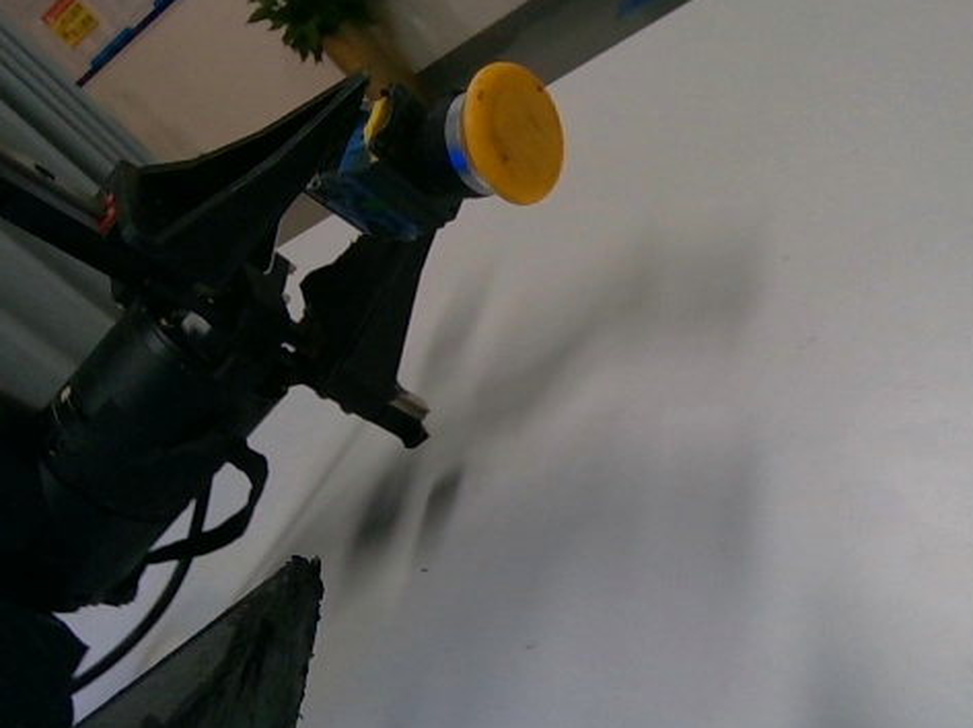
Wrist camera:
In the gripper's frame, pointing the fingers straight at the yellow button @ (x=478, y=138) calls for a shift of 1 in left and 1 in up.
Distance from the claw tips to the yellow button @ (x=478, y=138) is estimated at 6 in.
